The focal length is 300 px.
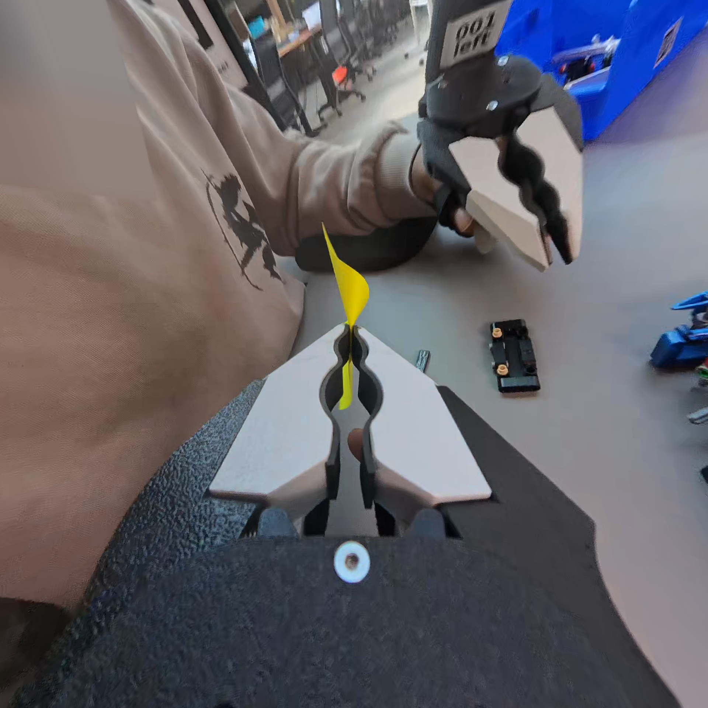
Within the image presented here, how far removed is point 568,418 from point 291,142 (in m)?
0.421

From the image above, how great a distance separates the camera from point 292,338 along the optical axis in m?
0.310

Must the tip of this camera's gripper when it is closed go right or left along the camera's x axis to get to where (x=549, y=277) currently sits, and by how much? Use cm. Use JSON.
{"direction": "right", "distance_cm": 15.6}

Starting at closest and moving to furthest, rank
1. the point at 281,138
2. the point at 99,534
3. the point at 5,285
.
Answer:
the point at 5,285, the point at 99,534, the point at 281,138

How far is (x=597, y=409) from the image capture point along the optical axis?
6.63 inches

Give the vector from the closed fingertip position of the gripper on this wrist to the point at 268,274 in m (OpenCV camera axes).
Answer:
(-0.087, -0.067, 0.151)

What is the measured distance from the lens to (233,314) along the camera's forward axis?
0.261 meters

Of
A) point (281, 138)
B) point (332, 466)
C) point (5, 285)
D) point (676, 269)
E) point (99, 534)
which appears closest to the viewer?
point (332, 466)

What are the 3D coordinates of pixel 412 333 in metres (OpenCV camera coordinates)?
(0.051, -0.018, 0.258)

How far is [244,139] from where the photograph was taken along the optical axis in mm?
334

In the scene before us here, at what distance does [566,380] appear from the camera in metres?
0.184

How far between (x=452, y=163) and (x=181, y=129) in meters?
0.245

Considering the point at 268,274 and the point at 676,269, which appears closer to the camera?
the point at 676,269

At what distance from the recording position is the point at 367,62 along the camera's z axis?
4.654m

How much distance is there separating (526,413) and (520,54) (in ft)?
1.905

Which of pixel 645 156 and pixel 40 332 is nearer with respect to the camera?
pixel 40 332

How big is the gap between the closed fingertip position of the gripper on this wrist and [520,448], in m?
0.120

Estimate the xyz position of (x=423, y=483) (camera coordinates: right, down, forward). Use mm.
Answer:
(15, 29, 66)

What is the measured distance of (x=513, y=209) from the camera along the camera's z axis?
0.168m

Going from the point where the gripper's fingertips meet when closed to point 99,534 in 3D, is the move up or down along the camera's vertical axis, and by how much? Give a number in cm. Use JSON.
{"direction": "down", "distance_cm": 12.2}

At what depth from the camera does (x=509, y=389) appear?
19.1 centimetres

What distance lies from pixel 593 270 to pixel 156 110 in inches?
14.64

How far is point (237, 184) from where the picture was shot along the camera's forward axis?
1.020 feet

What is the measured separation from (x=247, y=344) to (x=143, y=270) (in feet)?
0.306

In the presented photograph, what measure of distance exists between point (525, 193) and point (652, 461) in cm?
16.7

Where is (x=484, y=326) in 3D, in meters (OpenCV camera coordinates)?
(0.102, -0.021, 0.232)

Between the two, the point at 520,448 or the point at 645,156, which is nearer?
the point at 520,448
